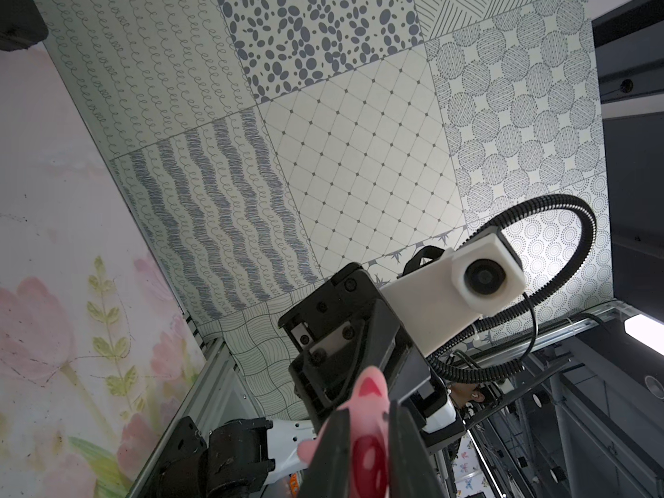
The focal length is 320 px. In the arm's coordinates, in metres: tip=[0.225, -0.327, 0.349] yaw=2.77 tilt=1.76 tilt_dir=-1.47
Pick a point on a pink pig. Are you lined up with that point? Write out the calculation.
Pink pig: at (368, 404)
Where the gripper would land if it went straight down: (370, 428)
Error right in the image ~ -0.006 m
Error up in the image ~ 0.002 m
Image right, in the arm's axes = (cos(yaw), sin(yaw)) = (cos(2.77), sin(2.77)) = (-0.932, 0.363)
Image up, in the arm's axes = (-sin(yaw), cos(yaw)) = (-0.363, -0.932)
Move = error right * image right + error up * image up = -0.006 * (-0.932, 0.363) + 0.002 * (-0.363, -0.932) = (0.005, -0.004) m
Target = tip + move = (0.225, -0.327) + (0.005, -0.004) = (0.230, -0.331) m
Length of the move = sqrt(0.005**2 + (-0.004)**2) = 0.006 m
Lined up (within 0.02 m)? 0.006 < 0.02, so yes
